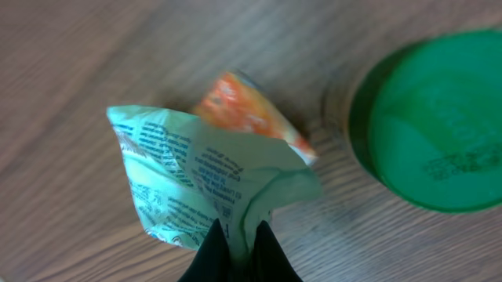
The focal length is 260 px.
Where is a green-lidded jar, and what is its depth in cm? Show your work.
Pixel: (420, 124)
Edges: (413, 45), (413, 204)
Span in pixels = 204 - 45 = 159 px
True span: about 5.8 cm
Distance from the camera = focal length * true span / span in pixels = 260 * 5.8 / 159 = 9.5 cm
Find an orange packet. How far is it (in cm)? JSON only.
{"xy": [234, 108], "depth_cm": 14.7}
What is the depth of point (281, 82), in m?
0.172
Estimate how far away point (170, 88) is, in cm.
18.0
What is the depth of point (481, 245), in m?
0.181
